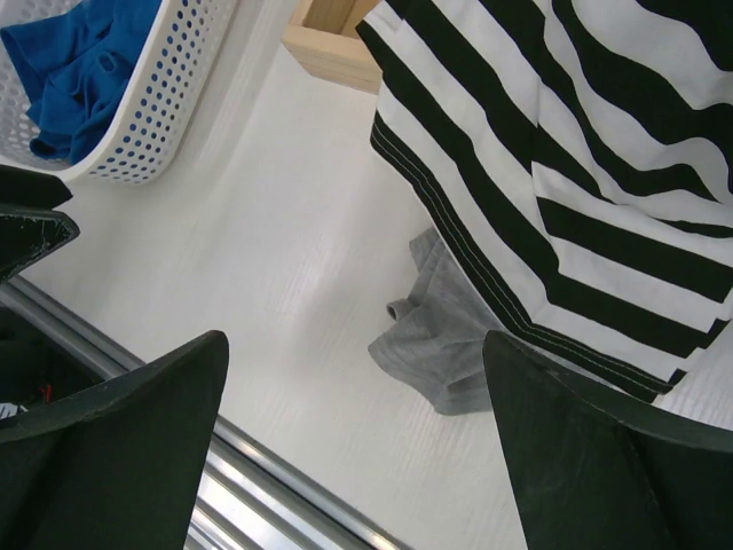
[request] Considering only the image's vertical axis, to reach the white basket @ (x=139, y=146), which way does the grey garment @ (x=431, y=348) need to move?
Options: up | down
[reply] up
[request] If the gripper moves 4 cm forward, will its fingertips undershoot the grey garment @ (x=431, y=348)?
Options: Yes | No
[reply] Yes
[request] Gripper needs to line up with the grey garment @ (x=431, y=348). Right or left?
Options: right | left
[reply] right
[request] I need the white basket @ (x=139, y=146) at the grey garment @ (x=431, y=348). Do I move it left or right in the picture?
Options: left | right
[reply] right
